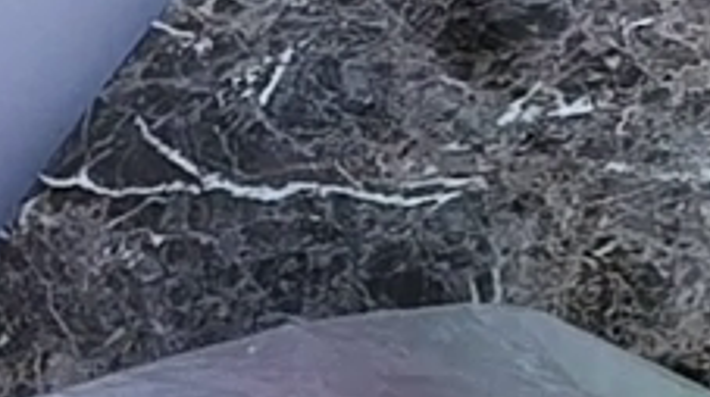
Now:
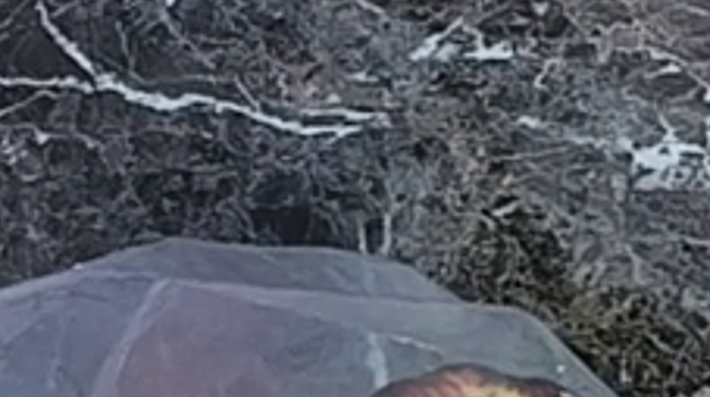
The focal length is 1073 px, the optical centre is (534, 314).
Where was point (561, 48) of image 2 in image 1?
[637, 96]
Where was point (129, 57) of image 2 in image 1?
[232, 157]
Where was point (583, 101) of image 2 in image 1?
[664, 141]
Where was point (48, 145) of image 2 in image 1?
[164, 245]
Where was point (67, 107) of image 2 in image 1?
[177, 209]
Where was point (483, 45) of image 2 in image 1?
[564, 103]
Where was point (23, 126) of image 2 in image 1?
[137, 231]
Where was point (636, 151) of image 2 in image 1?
out of view
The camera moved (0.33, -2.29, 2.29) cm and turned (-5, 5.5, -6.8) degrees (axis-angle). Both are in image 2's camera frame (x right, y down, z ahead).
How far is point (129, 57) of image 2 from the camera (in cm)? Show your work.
Match in image 1: (232, 157)
Lens distortion: too large to triangulate
Depth ~ 47.8 cm
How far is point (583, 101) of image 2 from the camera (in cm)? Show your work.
Match in image 1: (664, 141)
Lens distortion: small
Without the rotation = (664, 141) rotated by (5, -5.5, 6.8) degrees = (587, 56)
Parallax in y = 56 - 101 = -45 px
Pixels from centre = 56 - 314 = -258 px
Depth = (focal length * move down - pixels from centre * move ahead) / parallax = (1073 * (-2.29) - (-258) * 2.29) / (-45) = (-2457.17 - (-590.82)) / (-45) = -1866.35 / (-45) = 41.5 cm
